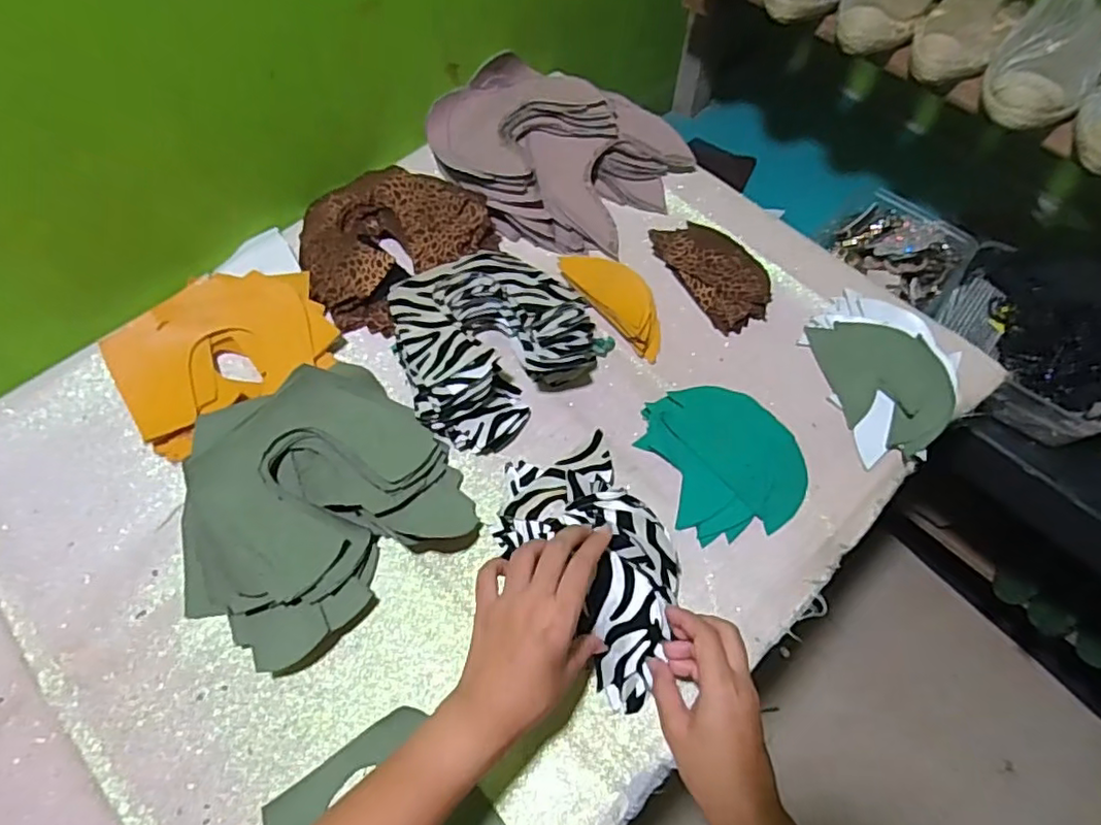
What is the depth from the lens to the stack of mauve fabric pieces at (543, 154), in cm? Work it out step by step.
Opposite edges: (449, 91), (664, 214)
Actual size parallel to the image plane ≈ 27.1 cm
Apparent size = √((664 - 449)² + (214 - 91)²) = 248 px
Focal length ≈ 630 px
Distance = focal length · actual size / apparent size = 630 · 27.1 / 248 = 68.8 cm
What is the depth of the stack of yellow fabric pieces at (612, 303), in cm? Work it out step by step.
Opposite edges: (559, 258), (656, 359)
Actual size parallel to the image plane ≈ 13.8 cm
Apparent size = √((656 - 559)² + (359 - 258)²) = 140 px
Distance = focal length · actual size / apparent size = 630 · 13.8 / 140 = 62.1 cm
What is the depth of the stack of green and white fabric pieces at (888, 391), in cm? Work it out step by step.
Opposite edges: (840, 296), (924, 459)
Actual size parallel to the image plane ≈ 16.8 cm
Apparent size = √((924 - 840)² + (459 - 296)²) = 183 px
Distance = focal length · actual size / apparent size = 630 · 16.8 / 183 = 57.8 cm
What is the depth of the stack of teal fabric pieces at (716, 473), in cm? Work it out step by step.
Opposite edges: (634, 446), (799, 447)
Actual size parallel to the image plane ≈ 14.3 cm
Apparent size = √((799 - 634)² + (447 - 446)²) = 165 px
Distance = focal length · actual size / apparent size = 630 · 14.3 / 165 = 54.6 cm
